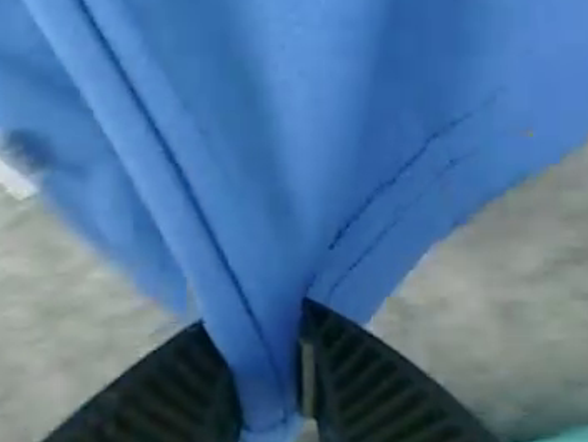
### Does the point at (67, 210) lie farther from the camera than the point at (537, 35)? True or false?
True.

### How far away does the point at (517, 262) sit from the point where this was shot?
19 centimetres.

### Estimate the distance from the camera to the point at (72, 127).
17 centimetres.

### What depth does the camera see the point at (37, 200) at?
19 centimetres.

